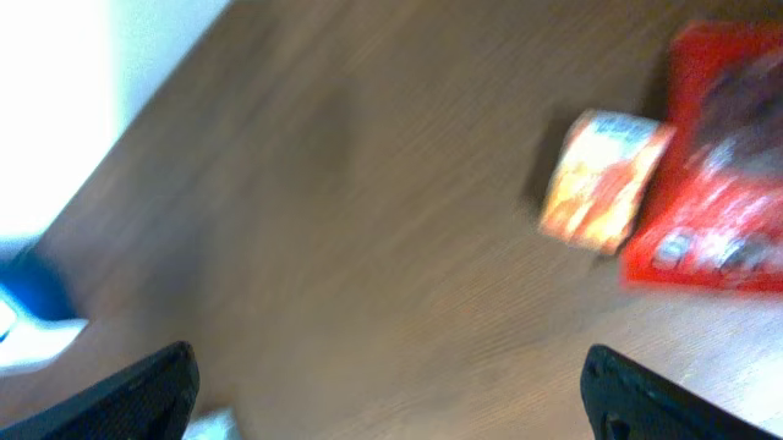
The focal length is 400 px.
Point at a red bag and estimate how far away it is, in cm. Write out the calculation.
Location: (705, 243)
Edges: (702, 23), (702, 286)
Span in pixels = 286 - 23 = 263 px
True span ~ 17.0 cm
Depth = focal length * true span / span in pixels = 400 * 17.0 / 263 = 25.9 cm
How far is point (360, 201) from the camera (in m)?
0.346
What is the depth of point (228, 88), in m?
0.394
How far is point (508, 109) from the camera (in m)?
0.300
